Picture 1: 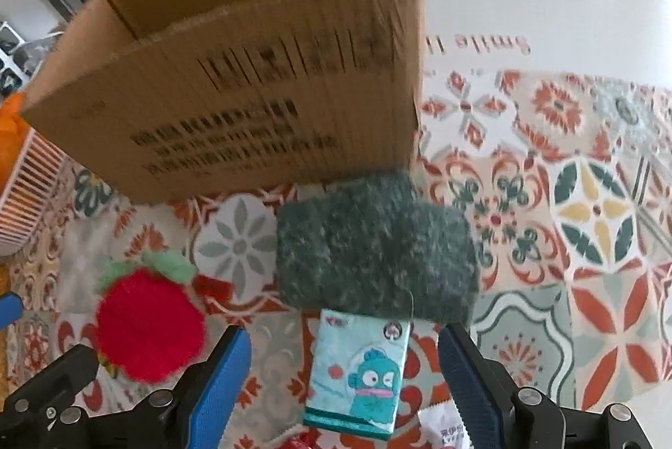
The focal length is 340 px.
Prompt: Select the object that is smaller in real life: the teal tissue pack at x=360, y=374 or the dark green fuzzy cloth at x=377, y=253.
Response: teal tissue pack

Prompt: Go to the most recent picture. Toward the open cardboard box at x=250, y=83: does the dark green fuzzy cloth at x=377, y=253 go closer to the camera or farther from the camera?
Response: closer

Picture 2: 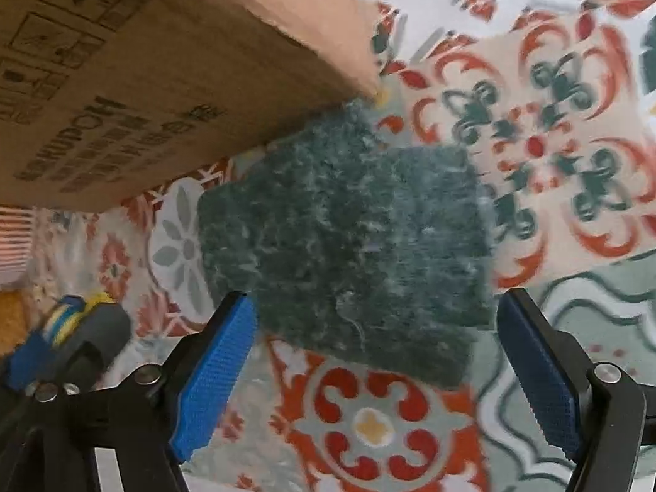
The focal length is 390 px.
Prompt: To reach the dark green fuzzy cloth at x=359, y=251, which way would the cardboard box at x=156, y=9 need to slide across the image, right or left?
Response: right

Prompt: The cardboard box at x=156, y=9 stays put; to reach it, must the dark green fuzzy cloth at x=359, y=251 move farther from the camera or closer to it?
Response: closer

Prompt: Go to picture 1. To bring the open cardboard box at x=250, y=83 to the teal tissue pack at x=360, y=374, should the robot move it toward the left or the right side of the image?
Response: right

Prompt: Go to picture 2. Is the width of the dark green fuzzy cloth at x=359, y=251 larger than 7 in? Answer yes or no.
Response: no

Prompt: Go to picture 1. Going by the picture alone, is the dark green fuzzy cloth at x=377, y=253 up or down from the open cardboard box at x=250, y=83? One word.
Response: down

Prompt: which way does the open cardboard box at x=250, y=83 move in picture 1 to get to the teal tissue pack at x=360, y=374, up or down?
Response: down

